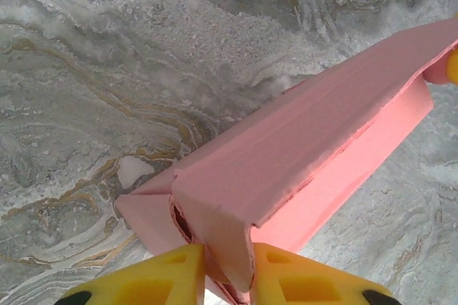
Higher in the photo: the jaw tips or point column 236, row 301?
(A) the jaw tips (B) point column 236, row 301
(A) the jaw tips

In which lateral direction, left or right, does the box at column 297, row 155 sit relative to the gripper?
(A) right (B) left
(A) right

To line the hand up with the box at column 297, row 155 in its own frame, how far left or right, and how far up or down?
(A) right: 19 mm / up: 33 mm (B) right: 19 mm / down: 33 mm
(A) right: 19 mm / up: 33 mm

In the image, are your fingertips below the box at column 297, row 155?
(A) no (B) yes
(B) yes

